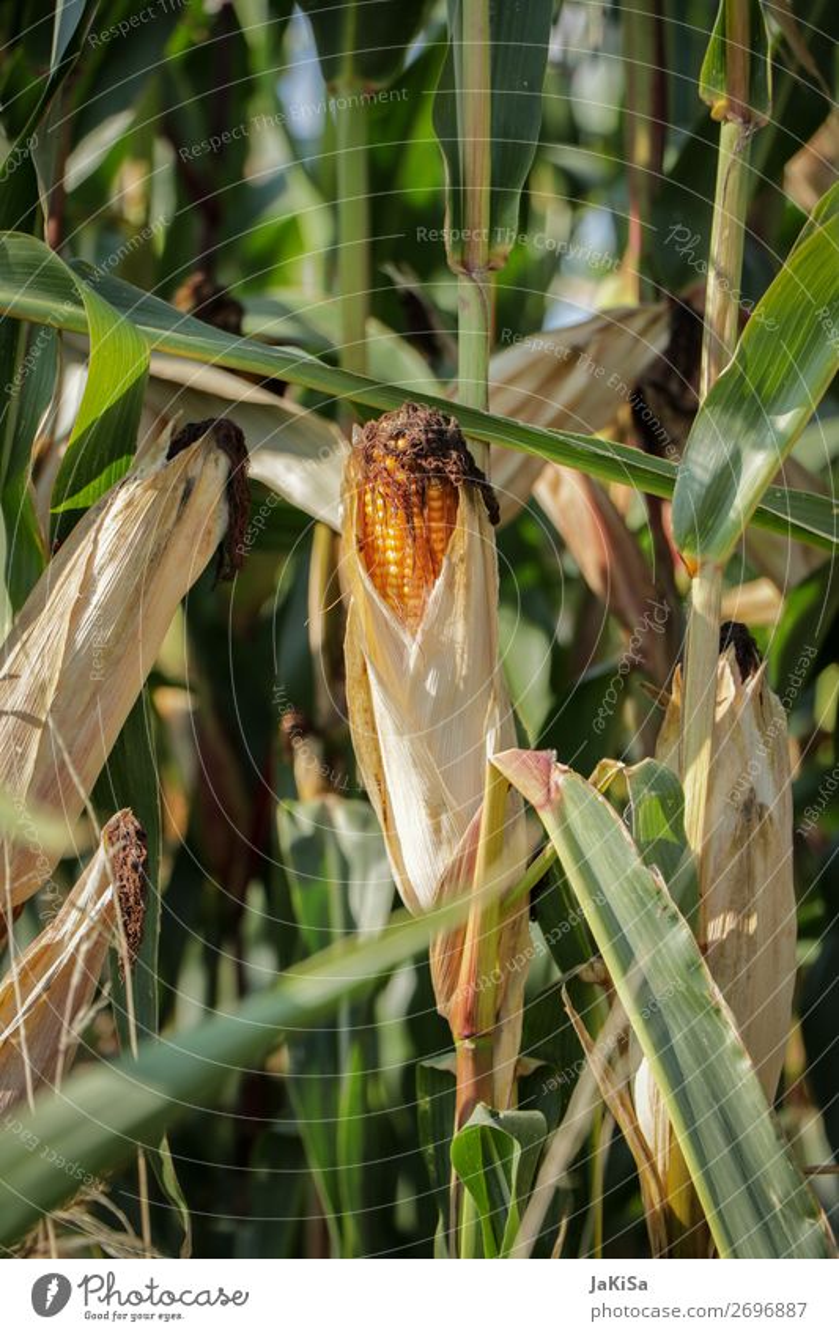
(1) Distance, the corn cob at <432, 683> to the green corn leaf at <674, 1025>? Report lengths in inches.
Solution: 6.1 inches.
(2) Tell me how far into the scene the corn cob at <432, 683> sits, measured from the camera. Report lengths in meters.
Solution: 0.739 meters.
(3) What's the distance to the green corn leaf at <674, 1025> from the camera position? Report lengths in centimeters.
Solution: 68.5 centimeters.
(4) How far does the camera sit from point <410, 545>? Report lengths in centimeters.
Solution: 73.2 centimeters.
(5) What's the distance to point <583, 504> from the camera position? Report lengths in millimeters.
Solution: 941 millimeters.
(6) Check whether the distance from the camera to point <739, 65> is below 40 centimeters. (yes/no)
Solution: No.
